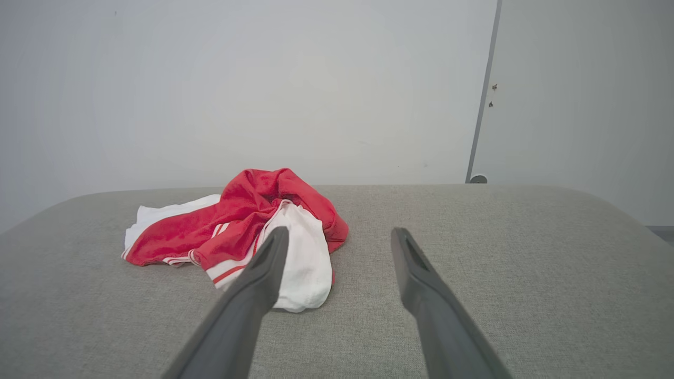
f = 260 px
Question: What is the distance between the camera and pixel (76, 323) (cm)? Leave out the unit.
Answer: 24.9

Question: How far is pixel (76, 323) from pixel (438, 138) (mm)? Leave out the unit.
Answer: 656

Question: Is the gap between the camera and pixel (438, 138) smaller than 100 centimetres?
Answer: yes

